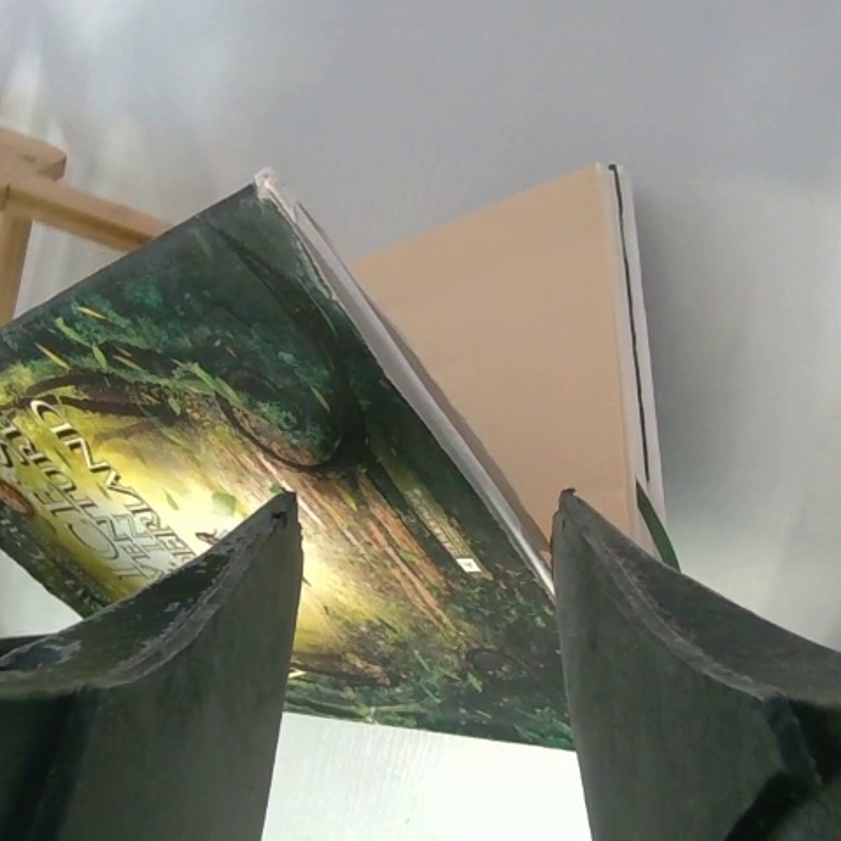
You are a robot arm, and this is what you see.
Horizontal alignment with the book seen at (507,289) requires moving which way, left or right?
right
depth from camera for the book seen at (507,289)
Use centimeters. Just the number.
22.3
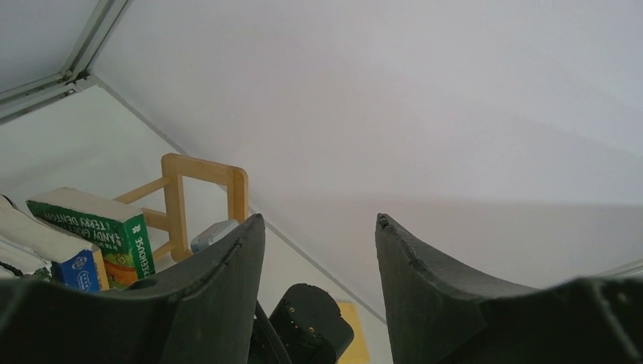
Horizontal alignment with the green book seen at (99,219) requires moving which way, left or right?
left
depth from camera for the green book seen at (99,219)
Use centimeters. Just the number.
29.2
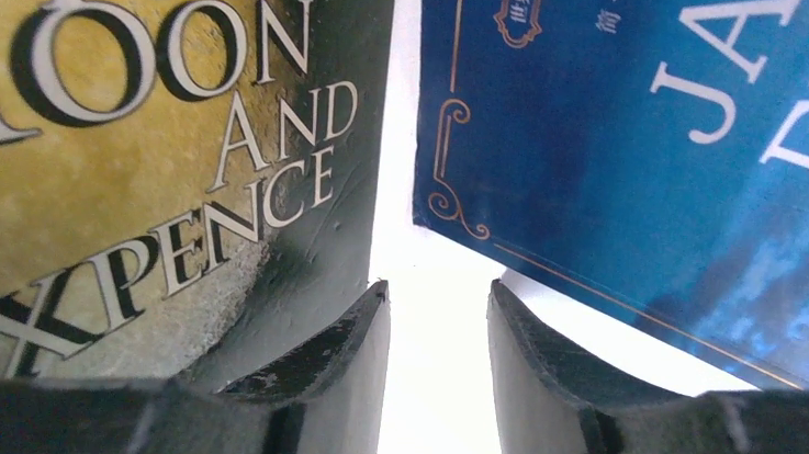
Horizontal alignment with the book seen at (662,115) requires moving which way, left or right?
right
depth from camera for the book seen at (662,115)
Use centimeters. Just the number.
7.6
